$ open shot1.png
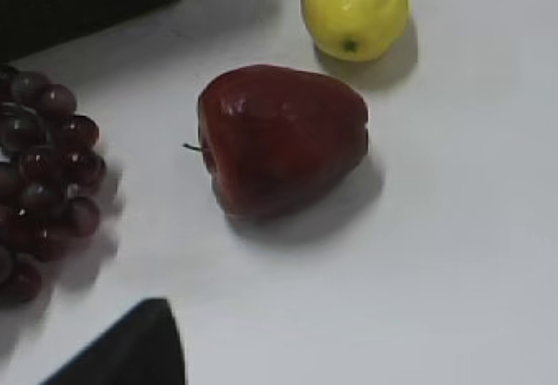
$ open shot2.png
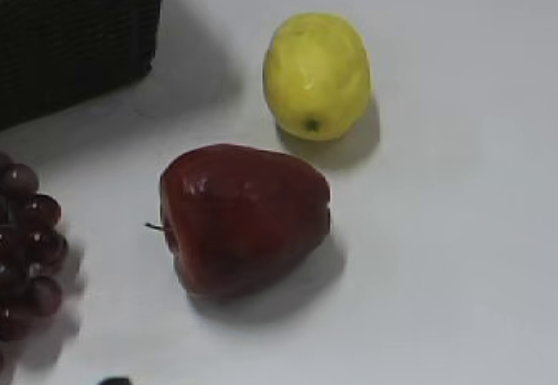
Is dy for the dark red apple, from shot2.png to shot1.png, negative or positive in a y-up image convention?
positive

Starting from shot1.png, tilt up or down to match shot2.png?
up

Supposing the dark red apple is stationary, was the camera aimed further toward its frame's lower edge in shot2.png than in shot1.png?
no

